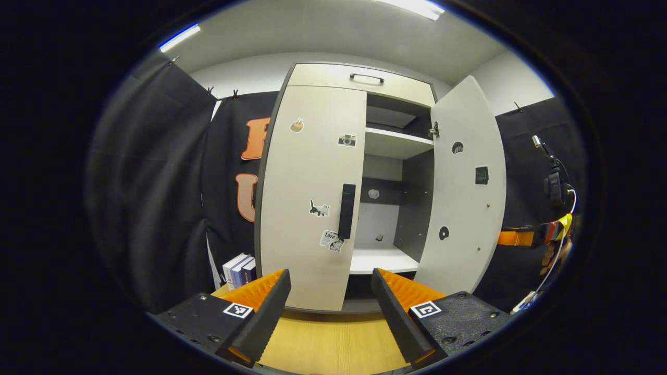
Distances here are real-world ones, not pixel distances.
(1) how far is it pixel (344, 192) to pixel (435, 154)
Solution: 34.7 cm
(2) how far is it pixel (192, 228) to pixel (244, 230)
Solution: 38.4 cm
(3) how far is it pixel (356, 150) to pixel (357, 131)
Solution: 6.5 cm
(4) Quick one: depth of pixel (430, 148)?
Solution: 50.8 cm
(5) Depth estimate for pixel (192, 228), please.
Solution: 77.3 cm
